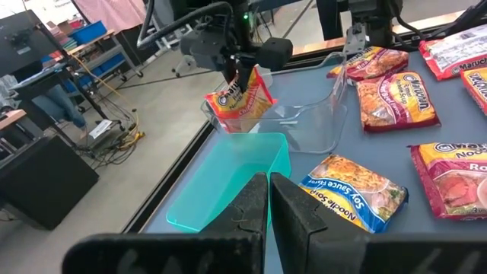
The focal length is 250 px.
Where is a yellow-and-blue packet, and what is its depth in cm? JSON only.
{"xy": [354, 191], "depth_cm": 30.0}
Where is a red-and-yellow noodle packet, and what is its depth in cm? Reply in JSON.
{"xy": [239, 106], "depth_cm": 41.6}
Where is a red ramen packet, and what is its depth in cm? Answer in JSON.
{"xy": [450, 164], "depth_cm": 27.6}
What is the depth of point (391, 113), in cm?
38.2
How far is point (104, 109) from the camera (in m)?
4.024
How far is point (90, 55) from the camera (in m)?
4.497
